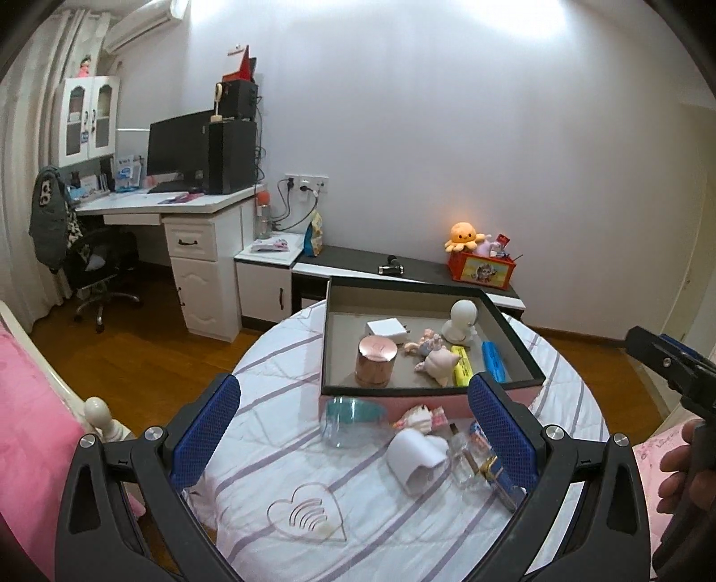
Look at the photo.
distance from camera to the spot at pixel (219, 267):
114.5 cm.
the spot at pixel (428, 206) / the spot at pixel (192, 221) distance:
117.5 cm.
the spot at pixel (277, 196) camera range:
145.9 cm.
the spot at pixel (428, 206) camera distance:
140.0 cm.
